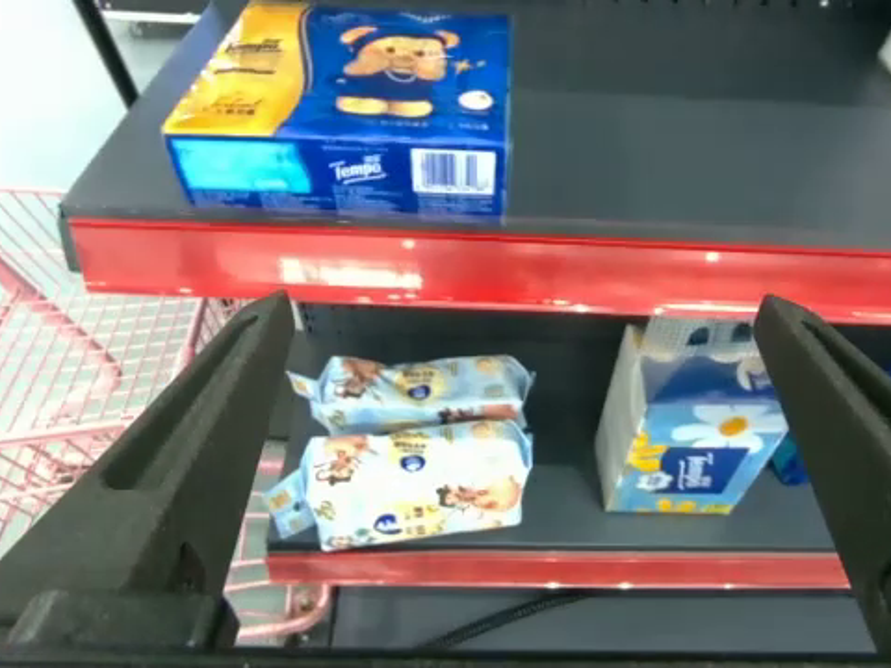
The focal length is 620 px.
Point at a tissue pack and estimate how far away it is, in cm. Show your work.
Position in the image: (338, 117)
Endpoints: (180, 100), (504, 120)
Apparent span = sqrt((504 - 180)^2 + (120 - 100)^2) = 325 px
Real span: about 15.9 cm
Depth = focal length * real span / apparent span = 620 * 15.9 / 325 = 30.3 cm
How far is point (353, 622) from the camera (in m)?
0.969
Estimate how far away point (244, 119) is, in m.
0.287
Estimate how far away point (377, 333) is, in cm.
83.0
